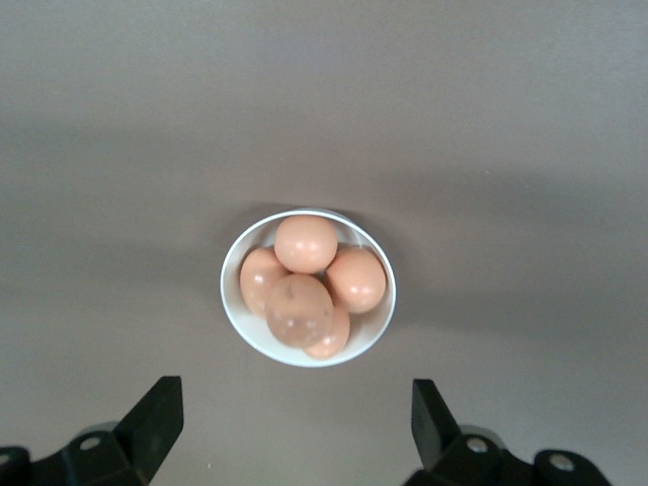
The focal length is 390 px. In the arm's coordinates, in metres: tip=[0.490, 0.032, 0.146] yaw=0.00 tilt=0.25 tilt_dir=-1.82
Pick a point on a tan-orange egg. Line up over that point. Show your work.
Tan-orange egg: pixel (356, 280)
Going straight down, the gripper lands at: (316, 291)
Error right in the picture ≈ 0.025 m
Error up in the picture ≈ 0.001 m
Picture right, in the arm's axes = (cos(yaw), sin(yaw)) = (cos(0.00), sin(0.00)) = (1.000, 0.000)
Picture up, in the arm's axes = (-sin(yaw), cos(yaw)) = (0.000, 1.000)
Move = error right · picture right + error up · picture up = 0.025 · (1.000, 0.000) + 0.001 · (0.000, 1.000) = (0.025, 0.001) m
New position = tip + move = (0.490, 0.032) + (0.025, 0.001) = (0.515, 0.033) m
Distance to move = √(0.025² + 0.001²) = 0.025 m
Lined up to begin with (within 0.02 m)? 0.025 ≥ 0.02, so no
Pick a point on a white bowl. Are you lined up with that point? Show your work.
White bowl: pixel (368, 326)
Going straight down, the gripper lands at: (316, 291)
Error right in the picture ≈ 0.034 m
Error up in the picture ≈ -0.042 m
Picture right, in the arm's axes = (cos(yaw), sin(yaw)) = (cos(0.00), sin(0.00)) = (1.000, 0.000)
Picture up, in the arm's axes = (-sin(yaw), cos(yaw)) = (0.000, 1.000)
Move = error right · picture right + error up · picture up = 0.034 · (1.000, 0.000) + (-0.042) · (0.000, 1.000) = (0.034, -0.042) m
New position = tip + move = (0.490, 0.032) + (0.034, -0.042) = (0.524, -0.010) m
Distance to move = √(0.034² + (-0.042)²) = 0.054 m
Lined up (within 0.02 m)? 0.054 ≥ 0.02, so no
